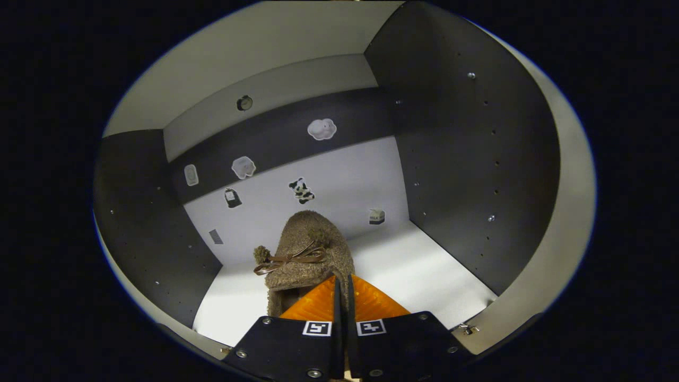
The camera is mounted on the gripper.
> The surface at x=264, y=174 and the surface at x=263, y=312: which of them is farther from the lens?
The surface at x=264, y=174.
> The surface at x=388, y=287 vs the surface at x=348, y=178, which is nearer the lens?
The surface at x=388, y=287.
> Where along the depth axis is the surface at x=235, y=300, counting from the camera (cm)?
21.3 centimetres.
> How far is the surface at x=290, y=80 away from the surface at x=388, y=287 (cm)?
41.8 centimetres.
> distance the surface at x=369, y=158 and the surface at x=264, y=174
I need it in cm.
19.6 centimetres.
